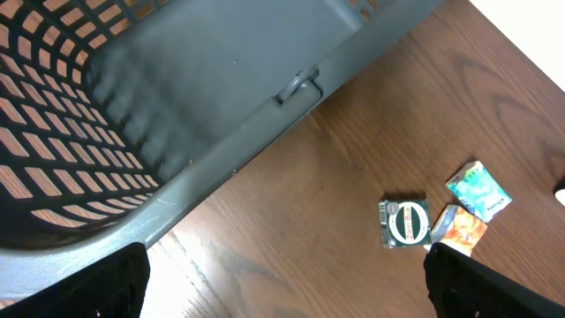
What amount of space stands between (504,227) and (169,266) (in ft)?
1.609

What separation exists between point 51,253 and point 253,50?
13.25 inches

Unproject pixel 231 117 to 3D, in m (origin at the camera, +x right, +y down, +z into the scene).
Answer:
(-0.067, -0.054, 0.370)

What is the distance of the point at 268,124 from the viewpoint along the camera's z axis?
126 mm

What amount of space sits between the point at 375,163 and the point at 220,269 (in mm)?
261

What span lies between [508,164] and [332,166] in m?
0.289

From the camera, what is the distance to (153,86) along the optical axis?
36.6 centimetres

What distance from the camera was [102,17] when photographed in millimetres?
339

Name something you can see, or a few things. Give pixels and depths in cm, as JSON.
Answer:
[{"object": "basket", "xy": [221, 97], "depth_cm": 37.3}]

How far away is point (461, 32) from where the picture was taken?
470 millimetres

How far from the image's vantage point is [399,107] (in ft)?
1.431

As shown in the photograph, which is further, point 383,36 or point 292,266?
point 292,266

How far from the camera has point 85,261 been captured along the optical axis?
112 millimetres

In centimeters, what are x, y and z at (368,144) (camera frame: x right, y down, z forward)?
(12.4, -2.3, 42.2)

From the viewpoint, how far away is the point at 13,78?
247 mm

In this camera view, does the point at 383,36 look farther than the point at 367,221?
No

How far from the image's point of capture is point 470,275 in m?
0.072

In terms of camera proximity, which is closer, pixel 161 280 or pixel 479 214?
pixel 161 280
